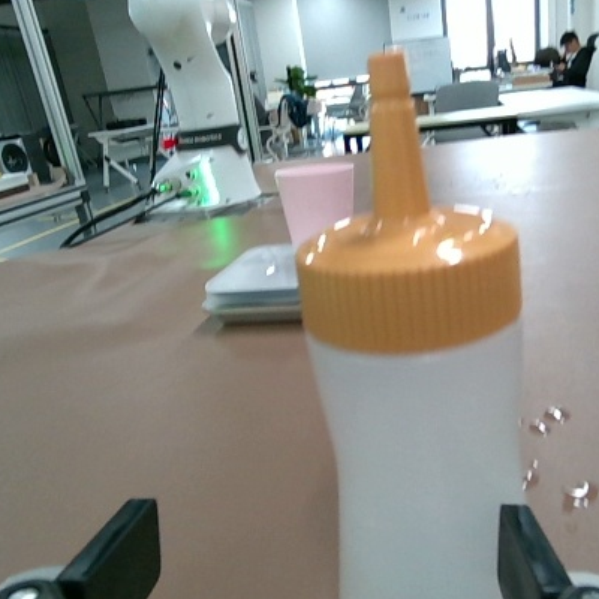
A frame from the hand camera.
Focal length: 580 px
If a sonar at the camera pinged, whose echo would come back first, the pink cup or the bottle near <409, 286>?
the bottle

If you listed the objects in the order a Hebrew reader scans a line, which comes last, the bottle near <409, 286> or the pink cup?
the pink cup

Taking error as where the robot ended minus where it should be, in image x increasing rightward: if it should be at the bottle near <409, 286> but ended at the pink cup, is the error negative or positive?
negative

